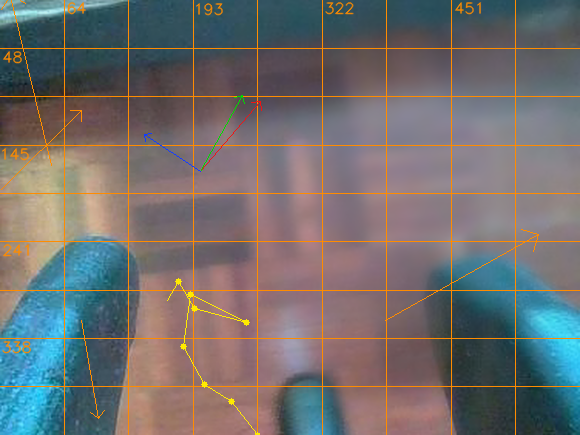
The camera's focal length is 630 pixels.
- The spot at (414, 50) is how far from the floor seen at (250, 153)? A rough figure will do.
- 0.22 m
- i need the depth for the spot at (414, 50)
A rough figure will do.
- 0.72 m
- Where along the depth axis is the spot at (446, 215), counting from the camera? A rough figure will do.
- 0.70 m
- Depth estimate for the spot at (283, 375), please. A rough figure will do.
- 0.68 m
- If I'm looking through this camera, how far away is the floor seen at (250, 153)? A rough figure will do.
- 0.70 m
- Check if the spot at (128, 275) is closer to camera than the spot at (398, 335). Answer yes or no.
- Yes
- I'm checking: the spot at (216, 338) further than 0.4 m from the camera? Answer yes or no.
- Yes
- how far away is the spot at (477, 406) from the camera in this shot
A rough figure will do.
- 0.09 m
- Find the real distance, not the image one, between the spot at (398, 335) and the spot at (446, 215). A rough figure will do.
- 0.14 m
